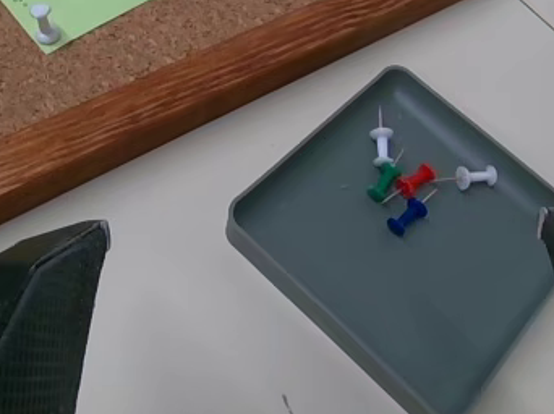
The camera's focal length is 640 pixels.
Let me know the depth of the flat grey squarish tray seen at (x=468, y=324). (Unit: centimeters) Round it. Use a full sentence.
The flat grey squarish tray seen at (x=468, y=324) lies at roughly 20 cm from the camera.
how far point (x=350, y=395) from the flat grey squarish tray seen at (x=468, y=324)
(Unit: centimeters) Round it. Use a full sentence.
As the crow flies, point (x=350, y=395) to the flat grey squarish tray seen at (x=468, y=324) is 4 cm.
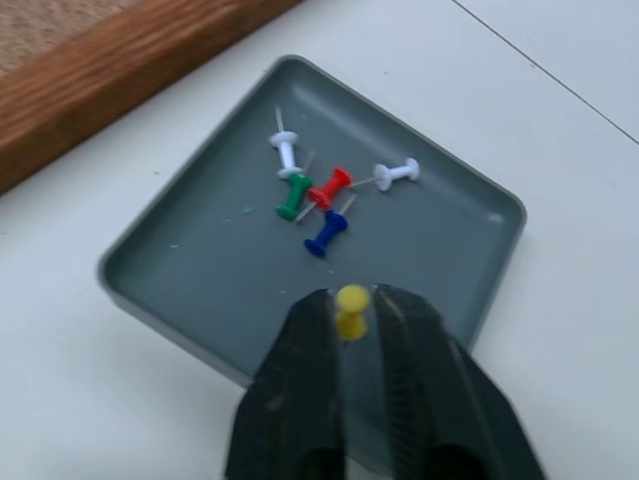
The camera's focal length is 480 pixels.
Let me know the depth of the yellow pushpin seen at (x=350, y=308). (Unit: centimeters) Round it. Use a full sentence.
The yellow pushpin seen at (x=350, y=308) lies at roughly 9 cm from the camera.
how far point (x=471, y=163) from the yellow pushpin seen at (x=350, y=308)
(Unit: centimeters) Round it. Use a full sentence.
As the crow flies, point (x=471, y=163) to the yellow pushpin seen at (x=350, y=308) is 10 cm.
